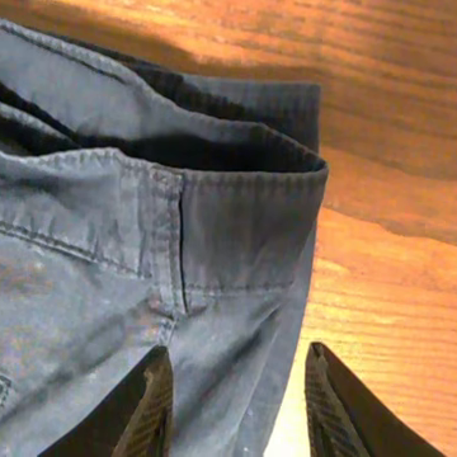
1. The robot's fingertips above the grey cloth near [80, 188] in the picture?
no
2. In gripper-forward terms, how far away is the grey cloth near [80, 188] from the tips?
8.6 cm
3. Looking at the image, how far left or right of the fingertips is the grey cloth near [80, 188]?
left by 6.4 cm
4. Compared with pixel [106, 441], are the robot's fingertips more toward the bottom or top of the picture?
top
